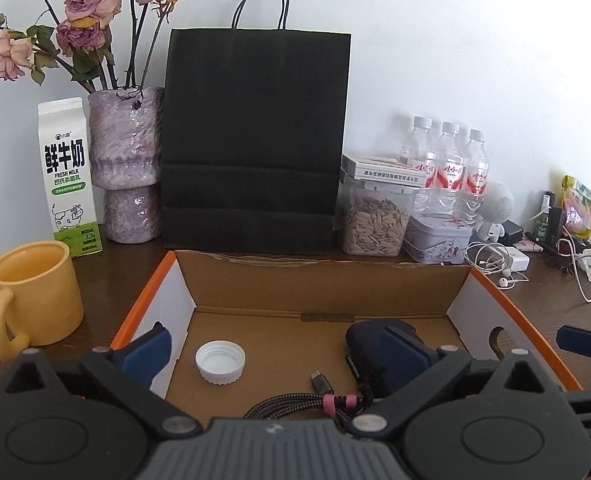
### Quick one: depth of the milk carton near <68, 176>? Report lengths in cm.
It's 36.3 cm away.

### Which sits closer to the camera, the open cardboard box near <321, 280> or the black paper bag near <254, 141>, in this frame?
The open cardboard box sits closer.

### distance camera the white bottle cap near <220, 361>
Report lengths in cm.
25.0 cm, roughly.

### How far is the yellow mug near <33, 294> from where the picture was taken? Report lengths in cm.
It's about 21.9 cm away.

### Tell me how far into the scene the spot at pixel <455, 380> sits, measured from the camera. Report lengths in cm.
That's 7.7 cm.

### Could you check if the spot at pixel <254, 350> is closer to the camera than 20 cm?
nope

